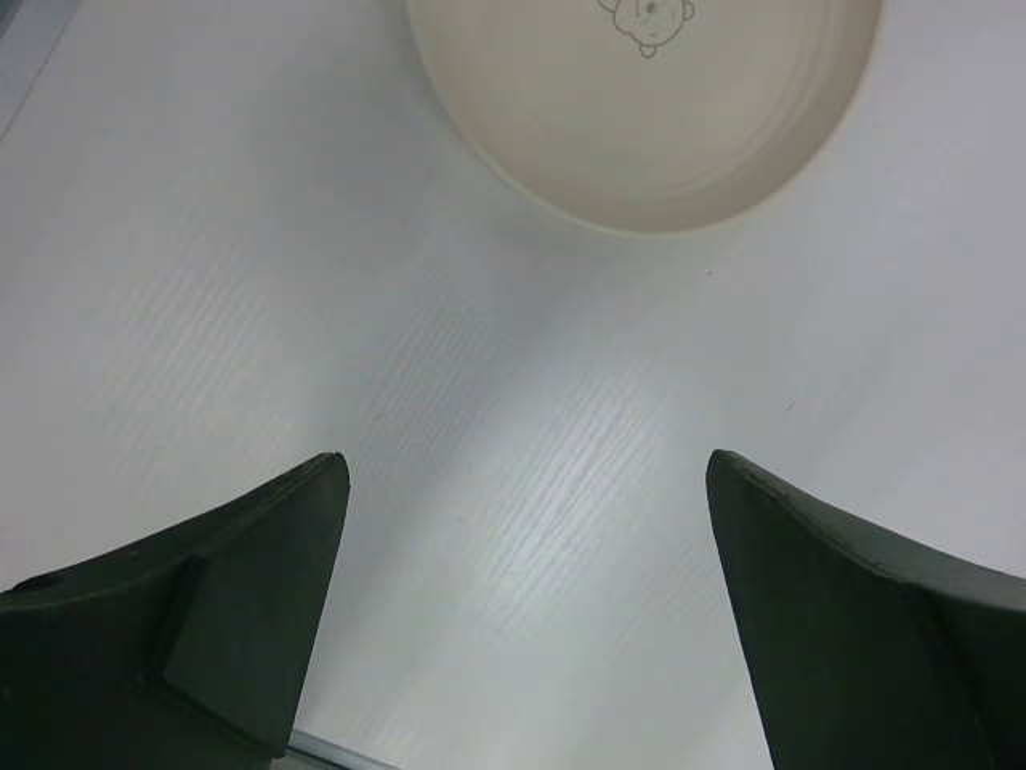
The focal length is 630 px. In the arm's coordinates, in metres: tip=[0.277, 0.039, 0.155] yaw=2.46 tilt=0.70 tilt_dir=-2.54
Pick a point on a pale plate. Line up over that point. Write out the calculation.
Pale plate: pixel (646, 116)
Going straight down, the gripper lands at: (457, 368)
Error right in the picture ≈ 0.085 m
Error up in the picture ≈ 0.108 m
Picture right, in the arm's axes = (cos(yaw), sin(yaw)) = (cos(2.46), sin(2.46)) = (-0.777, 0.630)
Picture up, in the arm's axes = (-sin(yaw), cos(yaw)) = (-0.630, -0.777)
Move = error right × picture right + error up × picture up = 0.085 × (-0.777, 0.630) + 0.108 × (-0.630, -0.777) = (-0.134, -0.030) m
New position = tip + move = (0.277, 0.039) + (-0.134, -0.030) = (0.143, 0.009) m
Distance to move = √((-0.134)² + (-0.030)²) = 0.137 m
Lined up already (within 0.02 m)? 0.137 ≥ 0.02, so no
